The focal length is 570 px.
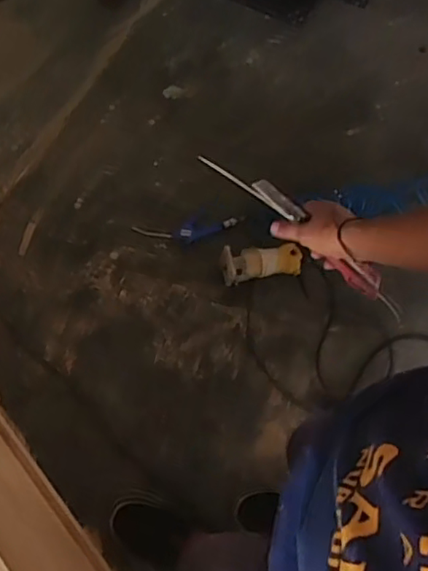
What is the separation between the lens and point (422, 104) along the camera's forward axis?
5.551ft

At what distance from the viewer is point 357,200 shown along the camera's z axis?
150.9 cm

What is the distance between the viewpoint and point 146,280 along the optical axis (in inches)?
56.68

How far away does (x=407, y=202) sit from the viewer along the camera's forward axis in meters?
1.516

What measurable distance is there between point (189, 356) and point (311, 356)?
11.45 inches

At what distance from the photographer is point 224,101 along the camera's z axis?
1.692 meters

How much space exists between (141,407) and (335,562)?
0.989m

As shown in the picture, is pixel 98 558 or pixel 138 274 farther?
pixel 138 274

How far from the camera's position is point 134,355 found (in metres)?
1.378

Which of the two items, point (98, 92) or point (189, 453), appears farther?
point (98, 92)

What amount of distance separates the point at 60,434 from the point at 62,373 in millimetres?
135

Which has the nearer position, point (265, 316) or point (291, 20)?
point (265, 316)

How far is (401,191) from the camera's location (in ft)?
5.007

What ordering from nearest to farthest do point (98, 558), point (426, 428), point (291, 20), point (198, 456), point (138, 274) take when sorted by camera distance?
point (426, 428)
point (98, 558)
point (198, 456)
point (138, 274)
point (291, 20)

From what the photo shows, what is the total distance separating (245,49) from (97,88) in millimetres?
488

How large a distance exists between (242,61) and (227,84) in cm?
8.9

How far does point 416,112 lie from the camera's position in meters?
1.686

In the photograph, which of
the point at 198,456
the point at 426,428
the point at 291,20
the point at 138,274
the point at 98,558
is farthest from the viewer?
the point at 291,20

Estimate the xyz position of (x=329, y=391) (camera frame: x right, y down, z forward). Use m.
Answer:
(0.271, 0.246, 1.408)

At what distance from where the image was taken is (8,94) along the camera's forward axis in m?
1.643

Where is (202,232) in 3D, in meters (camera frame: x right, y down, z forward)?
(-0.032, -0.142, 1.506)

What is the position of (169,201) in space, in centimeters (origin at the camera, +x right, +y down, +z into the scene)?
(-12.1, -22.8, 153.0)

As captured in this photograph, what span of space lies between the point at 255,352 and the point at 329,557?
993 millimetres
